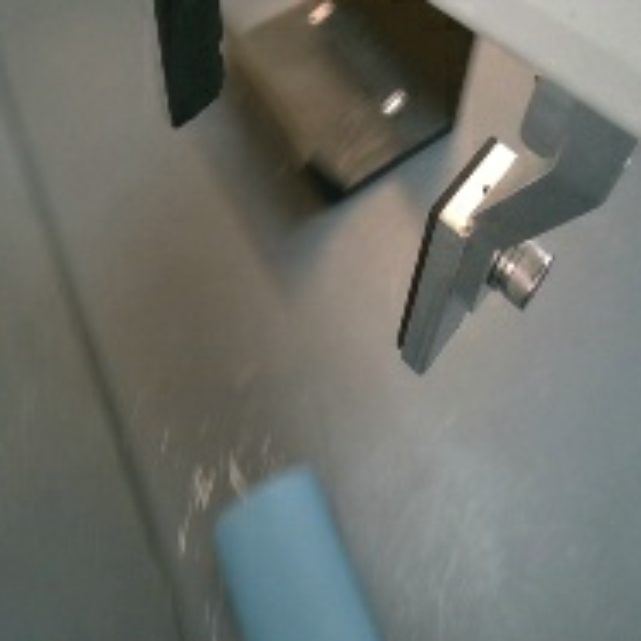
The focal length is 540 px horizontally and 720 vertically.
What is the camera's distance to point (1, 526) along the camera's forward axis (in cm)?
16.7

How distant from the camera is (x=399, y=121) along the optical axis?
12.06 inches

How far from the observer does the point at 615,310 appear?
268 mm

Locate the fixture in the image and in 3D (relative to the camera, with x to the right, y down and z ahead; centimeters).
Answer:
[361,80], at (2.4, -10.7, 32.0)

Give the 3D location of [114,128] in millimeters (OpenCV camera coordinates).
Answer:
(-123, -86, 308)

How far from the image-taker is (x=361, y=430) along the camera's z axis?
0.779ft

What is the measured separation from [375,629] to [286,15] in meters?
0.279

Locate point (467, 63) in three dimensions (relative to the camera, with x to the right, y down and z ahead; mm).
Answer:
(77, -101, 285)

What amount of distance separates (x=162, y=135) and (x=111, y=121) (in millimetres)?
34

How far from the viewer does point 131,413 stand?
23.6 cm

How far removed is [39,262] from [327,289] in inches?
5.56

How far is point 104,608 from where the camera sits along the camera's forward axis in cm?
17.6

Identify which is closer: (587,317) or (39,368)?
(39,368)

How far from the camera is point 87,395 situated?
222mm

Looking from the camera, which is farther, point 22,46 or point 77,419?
point 22,46

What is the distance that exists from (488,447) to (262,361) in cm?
10.3

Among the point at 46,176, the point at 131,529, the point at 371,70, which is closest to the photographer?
the point at 131,529

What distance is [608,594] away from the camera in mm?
214
